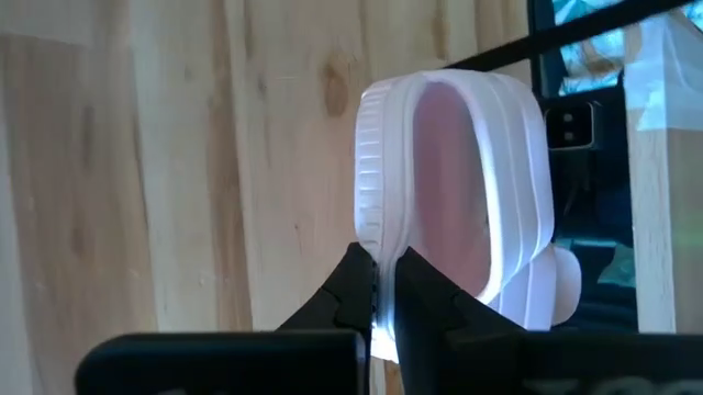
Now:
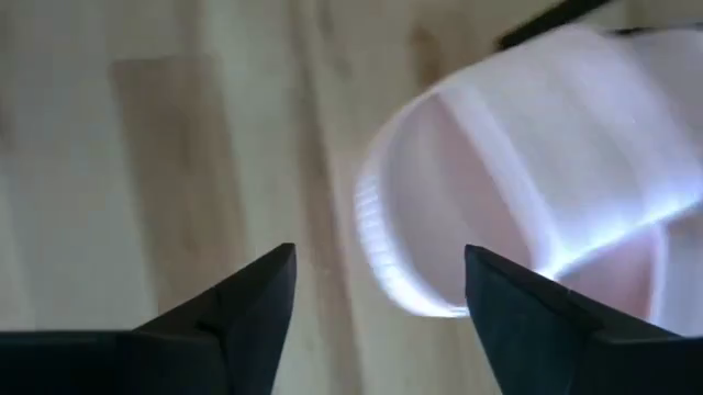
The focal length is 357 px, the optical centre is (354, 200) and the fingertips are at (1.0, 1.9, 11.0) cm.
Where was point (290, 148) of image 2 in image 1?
[200, 156]
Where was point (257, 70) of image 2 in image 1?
[174, 74]
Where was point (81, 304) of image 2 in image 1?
out of view
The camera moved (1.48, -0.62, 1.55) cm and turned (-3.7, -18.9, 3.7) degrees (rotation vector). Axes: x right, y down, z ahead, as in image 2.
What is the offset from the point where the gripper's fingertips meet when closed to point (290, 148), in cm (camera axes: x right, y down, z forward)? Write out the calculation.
In image 1: (200, 156)
Lens distortion: small
With the camera's turn undone = (200, 156) rotated by (3.7, 18.9, -3.7) degrees = (323, 142)
Disparity in x = 323 - 290 = 33 px
Pixels from centre = 323 - 354 = -31 px
Depth = (focal length × move right - pixels from centre × move ahead) / disparity = (357 × 1.48 - (-31) × 1.55) / 33 = (528.36 - (-48.05)) / 33 = 576.41 / 33 = 17.5 cm
Right of the camera = (x - centre x) × depth / focal length = (290 - 354) × 17.5 / 357 = -3.1 cm
Down from the camera = (y - centre y) × depth / focal length = (148 - 200) × 17.5 / 357 = -2.5 cm
Offset = (right, down, depth) - fingertips = (-3.1, -2.5, 17.5) - (1.0, 1.9, 11.0) = (-4.1, -4.4, 6.5) cm
If I closed now, would that point be between the fingertips? no
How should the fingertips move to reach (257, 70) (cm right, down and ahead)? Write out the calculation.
In image 1: (174, 74)
Lens distortion: small
With the camera's turn undone = (174, 74) rotated by (3.7, 18.9, -3.7) degrees = (295, 69)
Disparity in x = 295 - 257 = 38 px
Pixels from centre = 295 - 354 = -59 px
Depth = (focal length × move right - pixels from centre × move ahead) / disparity = (357 × 1.48 - (-59) × 1.55) / 38 = (528.36 - (-91.45)) / 38 = 619.81 / 38 = 16.3 cm
Right of the camera = (x - centre x) × depth / focal length = (257 - 354) × 16.3 / 357 = -4.4 cm
Down from the camera = (y - centre y) × depth / focal length = (70 - 200) × 16.3 / 357 = -5.9 cm
Offset = (right, down, depth) - fingertips = (-4.4, -5.9, 16.3) - (1.0, 1.9, 11.0) = (-5.4, -7.8, 5.3) cm
If I closed now, would that point be between the fingertips? no
